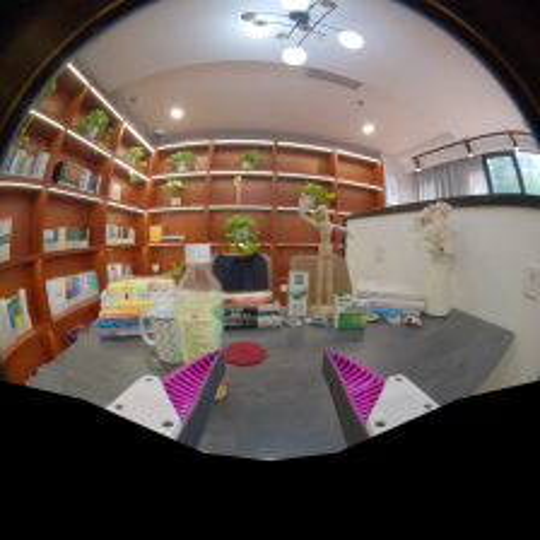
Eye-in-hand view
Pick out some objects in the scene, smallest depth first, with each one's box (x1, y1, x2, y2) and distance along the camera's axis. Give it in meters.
1. clear plastic bottle: [176, 243, 227, 400], 0.230 m
2. patterned white mug: [140, 304, 181, 364], 0.320 m
3. red round coaster: [224, 342, 265, 364], 0.391 m
4. green and white box: [335, 294, 369, 330], 0.503 m
5. white flower vase: [424, 253, 453, 316], 0.514 m
6. green and white box: [287, 270, 309, 316], 0.598 m
7. chair: [212, 253, 272, 292], 1.244 m
8. chair: [289, 256, 352, 304], 1.262 m
9. green potted plant: [125, 147, 147, 186], 1.686 m
10. green potted plant: [166, 149, 198, 171], 2.167 m
11. green potted plant: [162, 178, 186, 205], 2.190 m
12. green potted plant: [241, 149, 263, 171], 2.308 m
13. green potted plant: [224, 215, 260, 253], 2.379 m
14. green potted plant: [299, 183, 335, 222], 2.396 m

